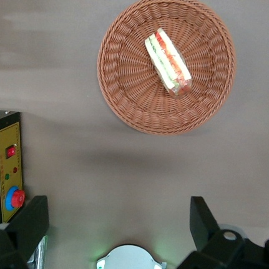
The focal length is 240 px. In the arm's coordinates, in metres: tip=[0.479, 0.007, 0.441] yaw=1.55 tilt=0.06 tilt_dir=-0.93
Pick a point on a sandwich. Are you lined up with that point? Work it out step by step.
Sandwich: pixel (168, 62)
Where the gripper would land: (141, 108)
Error right in the picture ≈ 0.057 m
Error up in the picture ≈ 0.104 m
Picture right, in the arm's axes = (cos(yaw), sin(yaw)) = (cos(1.55), sin(1.55)) = (0.021, 1.000)
Picture up, in the arm's axes = (-sin(yaw), cos(yaw)) = (-1.000, 0.021)
Move = error right × picture right + error up × picture up = 0.057 × (0.021, 1.000) + 0.104 × (-1.000, 0.021) = (-0.103, 0.059) m
Target = tip + move = (0.479, 0.007) + (-0.103, 0.059) = (0.376, 0.066) m
Length of the move = √((-0.103)² + 0.059²) = 0.119 m
Lined up (within 0.02 m)? 0.119 ≥ 0.02, so no
